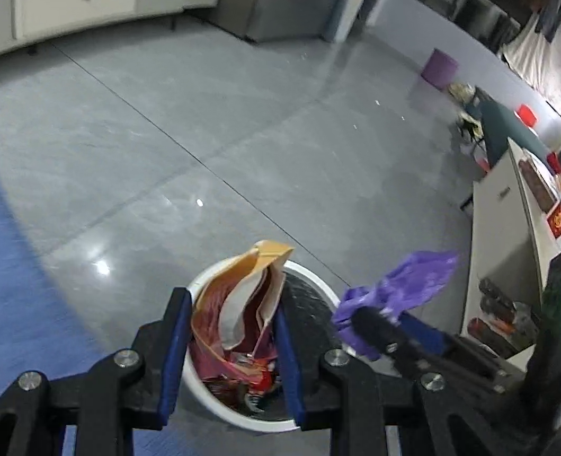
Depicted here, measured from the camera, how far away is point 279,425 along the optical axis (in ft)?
1.10

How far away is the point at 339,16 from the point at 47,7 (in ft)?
6.75

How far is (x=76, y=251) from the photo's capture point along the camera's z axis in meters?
0.62

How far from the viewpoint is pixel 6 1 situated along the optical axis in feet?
2.03

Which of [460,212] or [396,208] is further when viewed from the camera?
[460,212]

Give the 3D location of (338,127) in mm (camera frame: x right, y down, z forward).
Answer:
(271, -444, 1398)

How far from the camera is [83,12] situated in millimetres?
959

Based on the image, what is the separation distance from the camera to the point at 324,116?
1413 millimetres

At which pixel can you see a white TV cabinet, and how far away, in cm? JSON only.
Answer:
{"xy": [24, 8], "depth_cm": 71.2}

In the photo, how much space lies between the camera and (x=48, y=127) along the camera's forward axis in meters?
0.79

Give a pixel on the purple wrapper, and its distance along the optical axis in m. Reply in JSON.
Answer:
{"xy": [401, 284], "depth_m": 0.215}

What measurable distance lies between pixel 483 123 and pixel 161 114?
2.10m

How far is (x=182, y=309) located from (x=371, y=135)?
5.006 feet

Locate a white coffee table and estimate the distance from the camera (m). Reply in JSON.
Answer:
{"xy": [507, 236], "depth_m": 0.827}

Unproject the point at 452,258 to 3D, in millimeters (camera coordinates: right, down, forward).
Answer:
(118, 22, 199)

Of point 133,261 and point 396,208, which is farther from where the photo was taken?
point 396,208

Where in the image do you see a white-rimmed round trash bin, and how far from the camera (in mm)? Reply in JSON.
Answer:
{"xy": [221, 406], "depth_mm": 326}

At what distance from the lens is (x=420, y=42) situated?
3.00m

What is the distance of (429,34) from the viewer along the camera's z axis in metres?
2.90

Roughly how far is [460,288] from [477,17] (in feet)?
11.37
